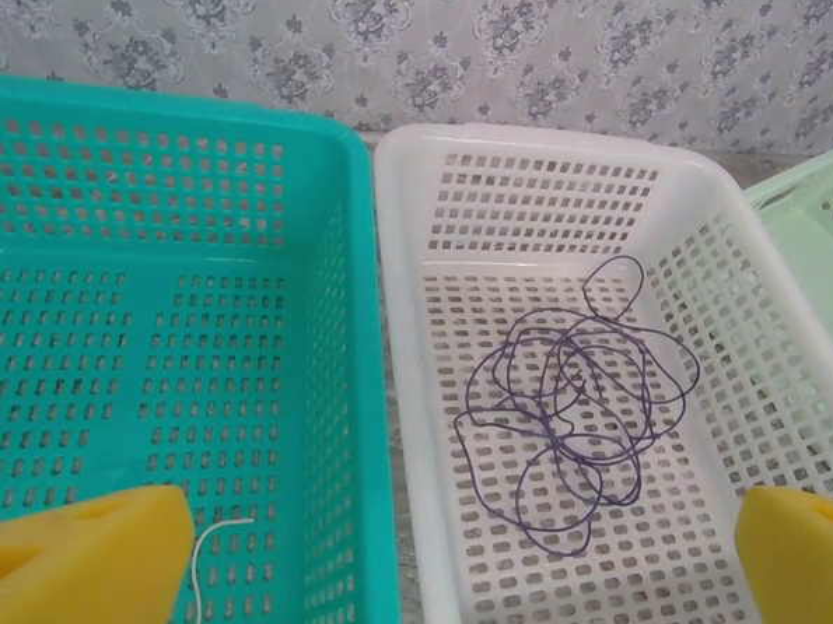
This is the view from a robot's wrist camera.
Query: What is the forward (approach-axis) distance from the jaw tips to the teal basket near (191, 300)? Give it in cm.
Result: That'd be 25.3 cm.
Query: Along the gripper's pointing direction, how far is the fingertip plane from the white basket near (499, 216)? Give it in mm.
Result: 328 mm.
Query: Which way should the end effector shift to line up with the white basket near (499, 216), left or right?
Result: Right, I think.
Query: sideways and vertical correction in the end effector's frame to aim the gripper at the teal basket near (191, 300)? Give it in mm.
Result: It's 175 mm left and 75 mm down in the gripper's frame.
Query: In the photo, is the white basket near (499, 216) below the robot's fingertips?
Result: No.
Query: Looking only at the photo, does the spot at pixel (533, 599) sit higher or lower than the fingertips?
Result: The spot at pixel (533, 599) is lower in the photo.
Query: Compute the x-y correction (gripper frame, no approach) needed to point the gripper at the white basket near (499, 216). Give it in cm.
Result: Move 2.7 cm right and 4.0 cm down.
